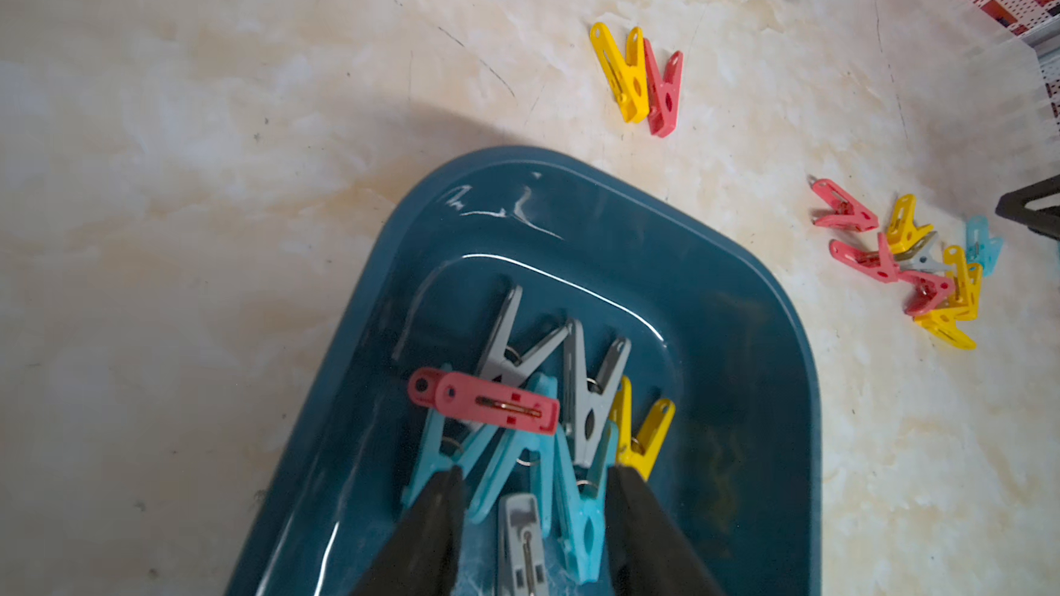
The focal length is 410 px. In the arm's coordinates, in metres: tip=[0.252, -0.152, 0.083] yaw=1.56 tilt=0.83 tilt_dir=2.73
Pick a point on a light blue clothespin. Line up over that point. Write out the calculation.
Light blue clothespin: pixel (515, 440)
Going straight down, the gripper lands at: (467, 452)
Gap right in the image ≈ 0.018 m
Gap up in the image ≈ 0.003 m
Image right, in the arm's axes = (cos(yaw), sin(yaw)) = (cos(1.56), sin(1.56)) = (0.011, 1.000)
Image up, in the arm's axes = (-sin(yaw), cos(yaw)) = (-1.000, 0.011)
Move = gap right × image right + gap up × image up = 0.018 × (0.011, 1.000) + 0.003 × (-1.000, 0.011) = (-0.003, 0.018) m
Target = tip + move = (0.252, -0.152) + (-0.003, 0.018) = (0.249, -0.134) m
Distance to move = √((-0.003)² + 0.018²) = 0.018 m
Lined up before the move (within 0.02 m)? 0.018 < 0.02, so yes
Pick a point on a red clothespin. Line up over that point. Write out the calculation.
Red clothespin: pixel (471, 398)
Going straight down, the gripper lands at: (467, 452)
Gap right in the image ≈ -0.006 m
Gap up in the image ≈ 0.018 m
Image right, in the arm's axes = (cos(yaw), sin(yaw)) = (cos(1.56), sin(1.56)) = (0.011, 1.000)
Image up, in the arm's axes = (-sin(yaw), cos(yaw)) = (-1.000, 0.011)
Move = gap right × image right + gap up × image up = -0.006 × (0.011, 1.000) + 0.018 × (-1.000, 0.011) = (-0.018, -0.006) m
Target = tip + move = (0.252, -0.152) + (-0.018, -0.006) = (0.234, -0.158) m
Distance to move = √((-0.018)² + (-0.006)²) = 0.019 m
Lined up before the move (within 0.02 m)? 0.019 < 0.02, so yes
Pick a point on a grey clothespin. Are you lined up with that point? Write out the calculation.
Grey clothespin: pixel (523, 584)
Going straight down, the gripper lands at: (467, 452)
Gap right in the image ≈ 0.018 m
Gap up in the image ≈ -0.040 m
Image right, in the arm's axes = (cos(yaw), sin(yaw)) = (cos(1.56), sin(1.56)) = (0.011, 1.000)
Image up, in the arm's axes = (-sin(yaw), cos(yaw)) = (-1.000, 0.011)
Move = gap right × image right + gap up × image up = 0.018 × (0.011, 1.000) + (-0.040) × (-1.000, 0.011) = (0.040, 0.018) m
Target = tip + move = (0.252, -0.152) + (0.040, 0.018) = (0.292, -0.134) m
Distance to move = √(0.040² + 0.018²) = 0.044 m
Lined up (within 0.02 m)? 0.044 ≥ 0.02, so no
